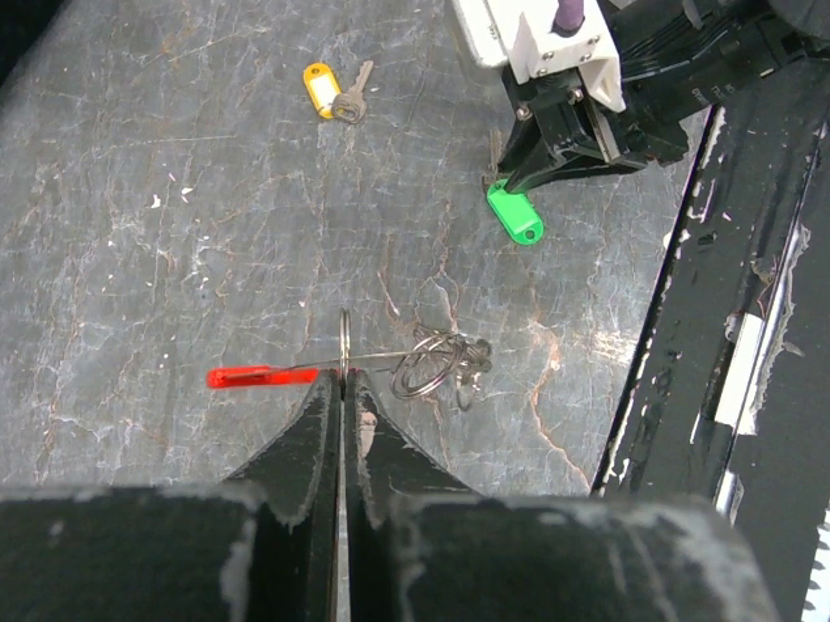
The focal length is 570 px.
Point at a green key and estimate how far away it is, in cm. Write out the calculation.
Location: (513, 208)
Opposite edges: (496, 183), (535, 241)
Apparent span = sqrt((535 - 496)^2 + (241 - 183)^2) = 70 px
Actual span: about 4.6 cm
Depth = focal length * actual span / apparent span = 570 * 4.6 / 70 = 37.5 cm
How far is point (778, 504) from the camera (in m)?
0.32
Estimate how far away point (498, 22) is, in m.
0.19
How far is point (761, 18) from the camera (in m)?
0.21
